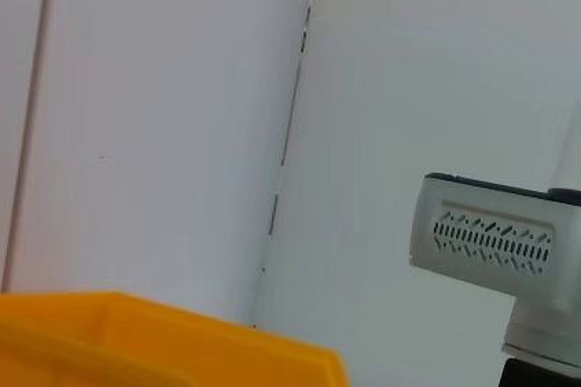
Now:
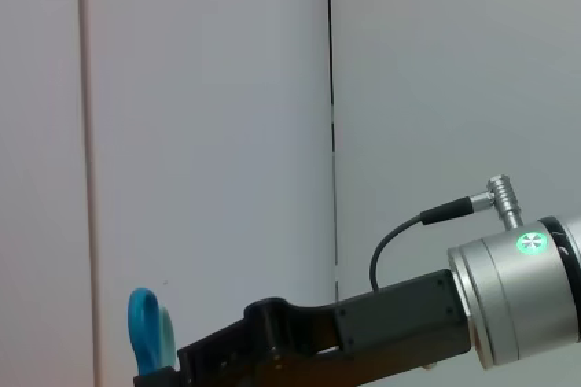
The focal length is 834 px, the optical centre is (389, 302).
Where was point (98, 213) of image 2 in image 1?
[44, 65]
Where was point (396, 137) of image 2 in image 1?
[370, 59]
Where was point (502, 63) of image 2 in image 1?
[495, 7]
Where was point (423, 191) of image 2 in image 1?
[387, 122]
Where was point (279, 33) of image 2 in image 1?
out of view
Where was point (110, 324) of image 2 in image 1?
[35, 190]
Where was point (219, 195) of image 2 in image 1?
[176, 77]
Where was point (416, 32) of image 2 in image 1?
out of view
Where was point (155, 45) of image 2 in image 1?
out of view
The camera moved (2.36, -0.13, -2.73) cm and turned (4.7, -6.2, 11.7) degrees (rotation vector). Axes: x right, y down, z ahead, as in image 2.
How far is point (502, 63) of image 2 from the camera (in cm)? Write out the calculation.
Match in image 1: (495, 7)
Lens distortion: small
With the camera's turn undone = (495, 7) rotated by (-4.7, 6.2, -11.7) degrees = (529, 53)
Parallax in x = 529 - 502 = 27 px
Pixels from centre = 529 - 389 = 140 px
Depth = (focal length * move right - pixels from centre * move ahead) / parallax = (834 * 2.36 - 140 * (-2.73)) / 27 = (1968.24 - (-382.2)) / 27 = 2350.44 / 27 = 87.1 cm
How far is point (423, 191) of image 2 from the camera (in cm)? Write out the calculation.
Match in image 1: (387, 122)
Lens distortion: small
With the camera's turn undone = (387, 122) rotated by (-4.7, 6.2, -11.7) degrees = (447, 187)
Parallax in x = 447 - 423 = 24 px
Pixels from centre = 447 - 389 = 58 px
Depth = (focal length * move right - pixels from centre * move ahead) / parallax = (834 * 2.36 - 58 * (-2.73)) / 24 = (1968.24 - (-158.34)) / 24 = 2126.58 / 24 = 88.6 cm
